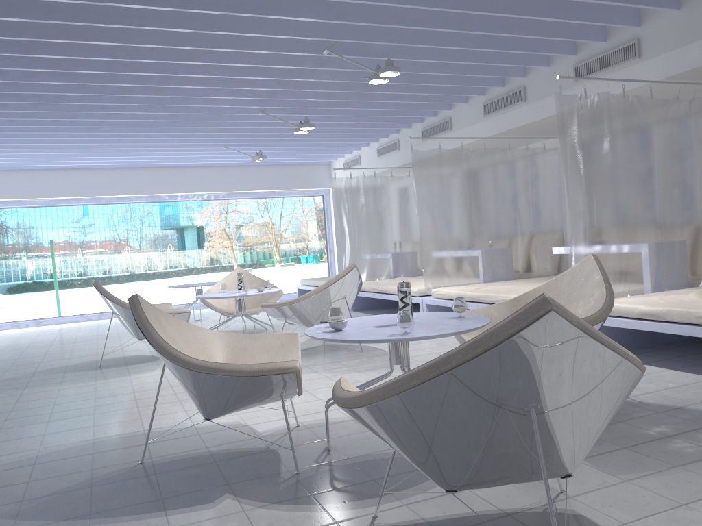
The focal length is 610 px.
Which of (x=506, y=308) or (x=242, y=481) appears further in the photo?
(x=506, y=308)

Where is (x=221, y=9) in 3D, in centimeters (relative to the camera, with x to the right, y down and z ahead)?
(-83, -162, 389)

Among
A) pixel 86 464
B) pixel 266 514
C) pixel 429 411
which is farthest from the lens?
pixel 86 464

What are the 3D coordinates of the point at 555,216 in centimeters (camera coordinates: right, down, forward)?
(236, -54, 702)

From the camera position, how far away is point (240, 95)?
6049 mm

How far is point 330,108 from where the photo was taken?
6.81 metres

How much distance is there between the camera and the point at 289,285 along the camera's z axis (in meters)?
12.8

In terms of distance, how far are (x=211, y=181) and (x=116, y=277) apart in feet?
9.37

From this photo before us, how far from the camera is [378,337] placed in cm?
236

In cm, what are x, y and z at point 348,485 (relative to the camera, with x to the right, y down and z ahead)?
(-1, 84, 228)

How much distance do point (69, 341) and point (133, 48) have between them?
4.13 metres

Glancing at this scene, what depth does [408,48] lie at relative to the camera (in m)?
5.20

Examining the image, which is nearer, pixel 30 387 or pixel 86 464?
pixel 86 464

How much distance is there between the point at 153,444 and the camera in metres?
2.98

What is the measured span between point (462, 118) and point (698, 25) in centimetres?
307

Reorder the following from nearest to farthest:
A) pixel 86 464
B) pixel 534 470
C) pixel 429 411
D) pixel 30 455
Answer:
pixel 429 411 → pixel 534 470 → pixel 86 464 → pixel 30 455

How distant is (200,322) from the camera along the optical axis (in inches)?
329

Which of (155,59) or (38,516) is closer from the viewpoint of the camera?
(38,516)

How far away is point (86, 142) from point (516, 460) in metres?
7.54

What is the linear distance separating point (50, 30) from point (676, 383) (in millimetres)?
4538

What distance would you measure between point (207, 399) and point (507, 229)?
16.4ft

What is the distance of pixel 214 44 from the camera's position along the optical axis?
457cm

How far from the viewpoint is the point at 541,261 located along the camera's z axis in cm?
693
